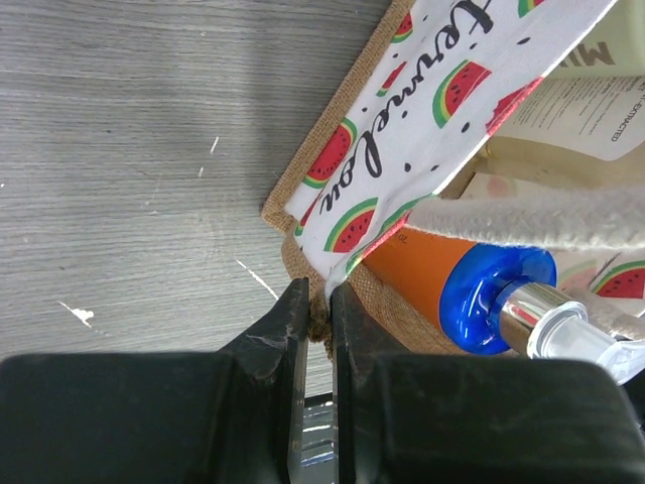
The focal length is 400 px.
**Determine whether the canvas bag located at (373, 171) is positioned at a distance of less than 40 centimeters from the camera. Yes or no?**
Yes.

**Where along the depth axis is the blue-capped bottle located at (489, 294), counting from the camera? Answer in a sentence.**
In this image, the depth of the blue-capped bottle located at (489, 294) is roughly 15.0 centimeters.

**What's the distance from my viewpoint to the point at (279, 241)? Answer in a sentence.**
The estimated depth of the point at (279, 241) from the camera is 26.4 centimeters.

